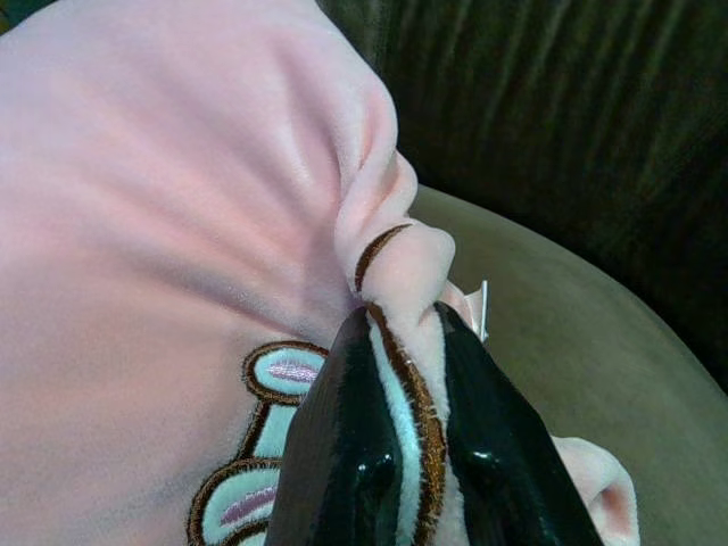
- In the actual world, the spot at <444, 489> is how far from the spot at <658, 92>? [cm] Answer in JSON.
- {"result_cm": 51.9}
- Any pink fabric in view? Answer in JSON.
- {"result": true}
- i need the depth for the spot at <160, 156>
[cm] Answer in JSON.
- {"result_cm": 11.9}
